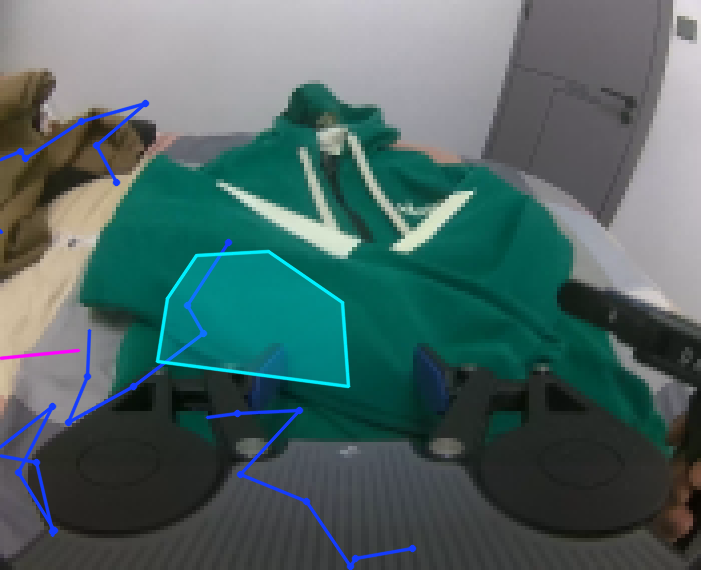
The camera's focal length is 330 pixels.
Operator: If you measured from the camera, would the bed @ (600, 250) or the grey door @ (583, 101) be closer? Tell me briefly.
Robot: Closer: the bed
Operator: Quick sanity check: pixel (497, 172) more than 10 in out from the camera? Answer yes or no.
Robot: Yes
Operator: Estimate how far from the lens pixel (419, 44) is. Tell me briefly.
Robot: About 51.8 in from the camera.
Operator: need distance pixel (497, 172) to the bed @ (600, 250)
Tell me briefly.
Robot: Close to 10.3 in.
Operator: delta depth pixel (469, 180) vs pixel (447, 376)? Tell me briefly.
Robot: Pixel (469, 180) is 12.5 in farther back.
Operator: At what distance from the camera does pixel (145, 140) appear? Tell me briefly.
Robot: Looks like 18.5 in.
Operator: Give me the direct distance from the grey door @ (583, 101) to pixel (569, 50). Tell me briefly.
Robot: They're about 11.5 in apart.
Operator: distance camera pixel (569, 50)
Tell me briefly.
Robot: About 38.7 in from the camera.
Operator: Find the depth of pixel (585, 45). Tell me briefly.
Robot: It's roughly 34.6 in from the lens.
